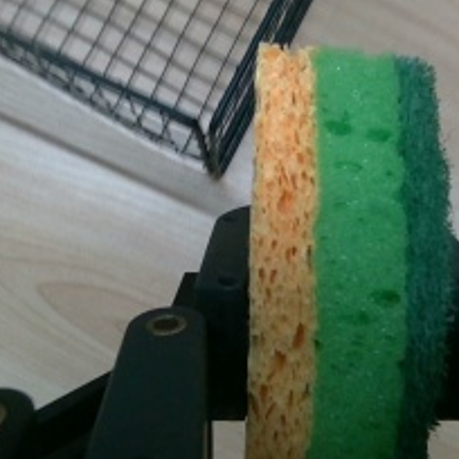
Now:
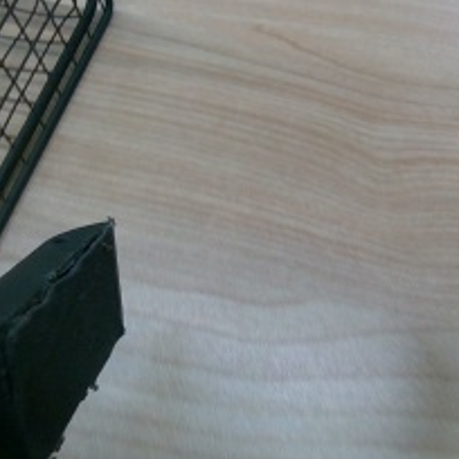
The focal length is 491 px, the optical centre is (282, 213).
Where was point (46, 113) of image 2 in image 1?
[295, 16]
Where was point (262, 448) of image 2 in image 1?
hidden
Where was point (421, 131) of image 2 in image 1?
out of view
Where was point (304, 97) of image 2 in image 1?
[448, 40]
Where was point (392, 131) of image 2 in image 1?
out of view
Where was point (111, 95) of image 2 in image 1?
[332, 11]
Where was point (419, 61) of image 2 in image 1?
out of view
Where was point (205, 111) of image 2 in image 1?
[387, 35]
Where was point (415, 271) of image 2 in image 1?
out of view
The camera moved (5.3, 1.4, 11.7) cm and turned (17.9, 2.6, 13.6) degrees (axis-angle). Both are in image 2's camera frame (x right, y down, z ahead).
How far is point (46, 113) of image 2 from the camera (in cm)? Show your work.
Same point in image 1: (295, 16)
Lens distortion: small
With the camera's turn undone = (295, 16) rotated by (-17.9, -2.6, -13.6) degrees = (247, 182)
Disparity in x = 247 - 46 = 201 px
Pixels from centre = 247 - 282 = -35 px
Depth = (focal length * move right - pixels from centre * move ahead) / disparity = (491 * 5.3 - (-35) * 11.7) / 201 = (2602.3 - (-409.5)) / 201 = 3011.8 / 201 = 15.0 cm
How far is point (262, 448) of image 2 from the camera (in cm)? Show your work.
Same point in image 1: hidden, so can't triangulate
Depth by eye: about 11.1 cm
